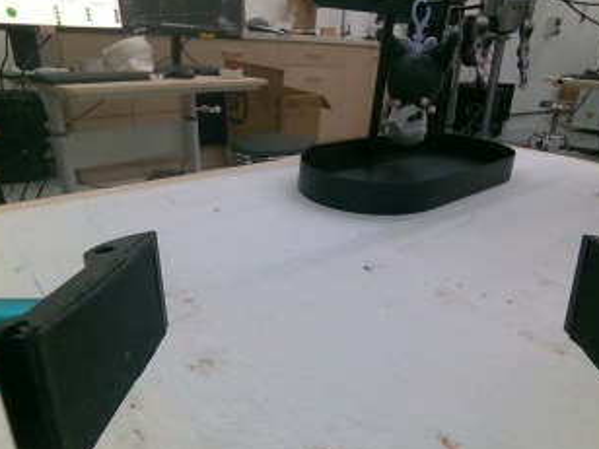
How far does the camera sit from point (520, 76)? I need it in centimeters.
It's about 383.1 centimeters away.

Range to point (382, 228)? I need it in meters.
Depth: 0.344 meters.

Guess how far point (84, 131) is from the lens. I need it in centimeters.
Depth: 193.2 centimeters.

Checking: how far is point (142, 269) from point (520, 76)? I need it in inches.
Just about 177.7 inches.

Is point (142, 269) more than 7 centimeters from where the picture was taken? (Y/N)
Y

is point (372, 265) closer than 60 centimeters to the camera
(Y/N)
Y

